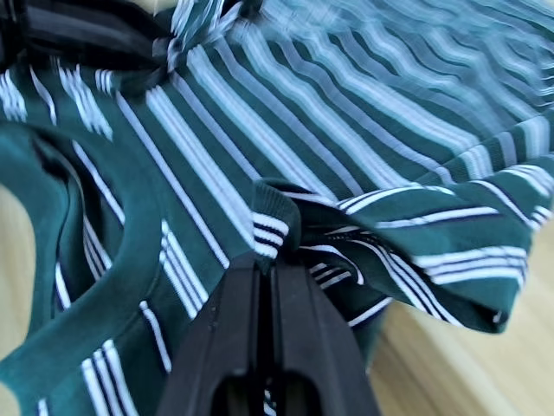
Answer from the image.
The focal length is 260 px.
camera to the spot at (x=133, y=356) distance pls
Reply in plain English.
=> Its depth is about 10.7 centimeters.
Where along the depth axis is the spot at (x=400, y=312), counting from the camera? Reply in plain English.
=> 11.1 centimeters.
Tell me the distance from the viewpoint to the spot at (x=509, y=198). Reply in plain English.
=> About 10.5 centimeters from the camera.
At what distance from the camera does the spot at (x=11, y=384) appear? Reply in plain English.
=> Maybe 10.0 centimeters.
